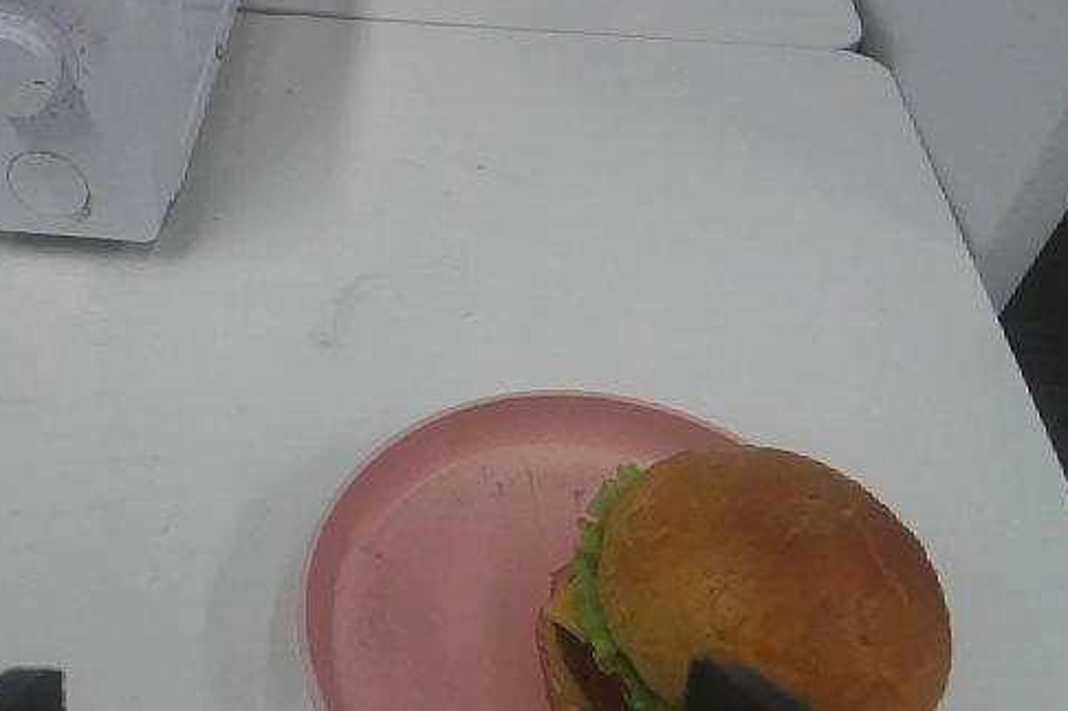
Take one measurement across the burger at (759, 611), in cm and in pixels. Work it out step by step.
Physical size ~ 12.3 cm
Edges: (539, 658), (936, 575)
Size in the image = sqrt((936 - 539)**2 + (658 - 575)**2) = 406 px
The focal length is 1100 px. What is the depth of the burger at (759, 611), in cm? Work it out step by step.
Depth = focal length * physical size / size in the image = 1100 * 12.3 / 406 = 33.3 cm
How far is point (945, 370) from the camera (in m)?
0.507
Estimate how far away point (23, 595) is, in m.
0.413
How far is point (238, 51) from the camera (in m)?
0.652
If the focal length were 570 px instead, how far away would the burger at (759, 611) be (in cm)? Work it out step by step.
Depth = focal length * physical size / size in the image = 570 * 12.3 / 406 = 17.3 cm
